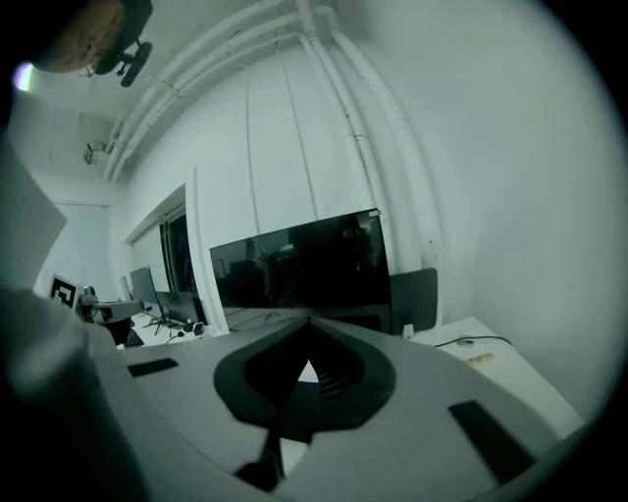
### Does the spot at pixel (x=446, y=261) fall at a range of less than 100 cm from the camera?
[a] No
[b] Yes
b

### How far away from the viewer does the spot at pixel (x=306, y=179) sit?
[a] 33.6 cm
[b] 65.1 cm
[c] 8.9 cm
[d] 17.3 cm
b

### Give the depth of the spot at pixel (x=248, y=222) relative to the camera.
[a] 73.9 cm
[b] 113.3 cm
a

